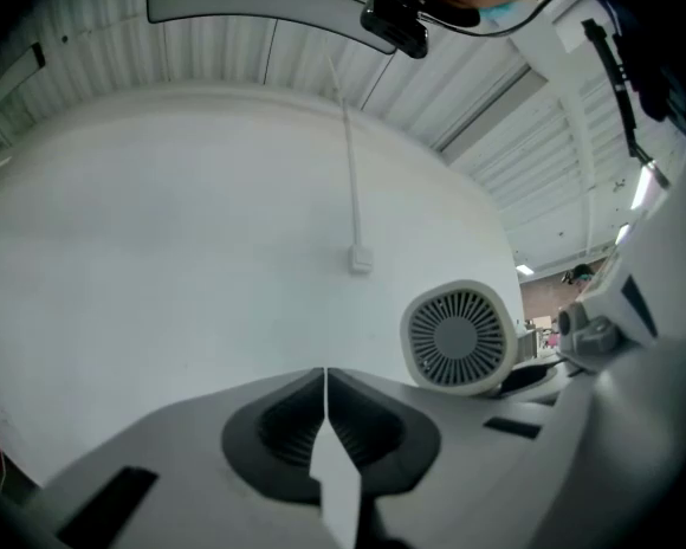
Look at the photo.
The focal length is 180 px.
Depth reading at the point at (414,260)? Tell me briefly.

It's about 78.8 cm away.

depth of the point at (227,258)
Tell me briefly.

It's roughly 46.8 cm from the lens.

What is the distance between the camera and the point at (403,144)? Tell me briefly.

Approximately 115.3 cm.

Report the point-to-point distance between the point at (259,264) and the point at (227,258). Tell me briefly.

9.9 cm or so.

